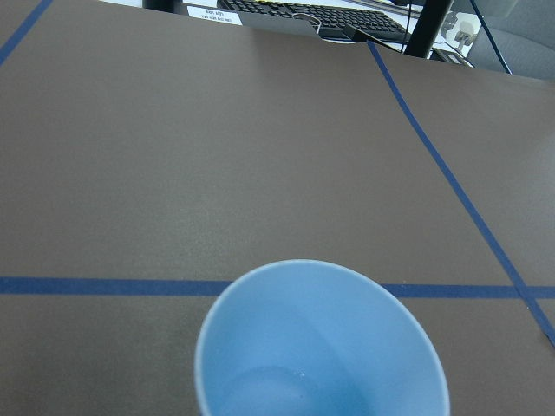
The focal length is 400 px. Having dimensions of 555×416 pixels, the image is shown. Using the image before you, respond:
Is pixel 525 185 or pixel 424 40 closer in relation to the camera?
pixel 525 185

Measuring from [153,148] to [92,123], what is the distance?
53 mm

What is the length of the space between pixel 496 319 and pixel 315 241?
0.127 metres

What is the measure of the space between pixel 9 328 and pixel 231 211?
138 millimetres

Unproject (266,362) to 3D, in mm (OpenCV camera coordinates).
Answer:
(-5, 71, 182)

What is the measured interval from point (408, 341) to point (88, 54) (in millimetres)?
378

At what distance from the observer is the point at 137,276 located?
8.69 inches

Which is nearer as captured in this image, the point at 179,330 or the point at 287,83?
the point at 179,330

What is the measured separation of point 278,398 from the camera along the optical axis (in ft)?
0.595

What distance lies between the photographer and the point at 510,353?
241mm

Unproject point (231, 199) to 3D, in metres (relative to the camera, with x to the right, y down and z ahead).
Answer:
(-0.032, -0.005, 0.280)

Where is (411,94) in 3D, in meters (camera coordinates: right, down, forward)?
(0.159, -0.134, 0.477)

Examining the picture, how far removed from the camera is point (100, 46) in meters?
0.392

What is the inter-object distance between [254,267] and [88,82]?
0.752 feet

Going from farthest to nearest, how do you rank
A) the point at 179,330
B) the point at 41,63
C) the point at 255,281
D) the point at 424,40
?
1. the point at 424,40
2. the point at 41,63
3. the point at 179,330
4. the point at 255,281

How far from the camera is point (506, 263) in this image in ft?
0.979

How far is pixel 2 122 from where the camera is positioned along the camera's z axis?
28.4 cm

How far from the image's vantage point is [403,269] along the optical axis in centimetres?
27.0

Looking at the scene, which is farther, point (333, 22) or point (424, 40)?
point (333, 22)

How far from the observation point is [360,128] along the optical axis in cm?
39.2

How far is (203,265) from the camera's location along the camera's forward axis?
0.236 metres

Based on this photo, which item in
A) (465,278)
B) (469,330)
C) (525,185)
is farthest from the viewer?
(525,185)

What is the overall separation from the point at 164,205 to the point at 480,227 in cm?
24.6
